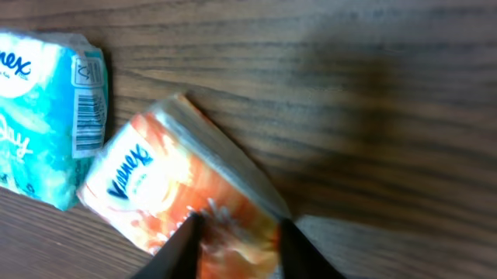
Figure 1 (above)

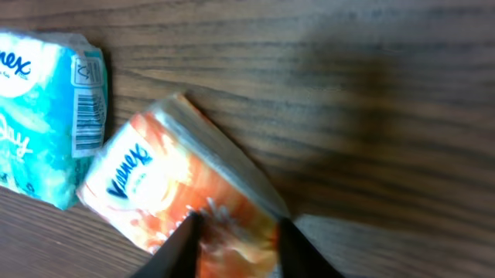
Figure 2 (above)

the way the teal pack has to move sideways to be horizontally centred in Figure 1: right.
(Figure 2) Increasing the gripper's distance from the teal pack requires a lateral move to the right.
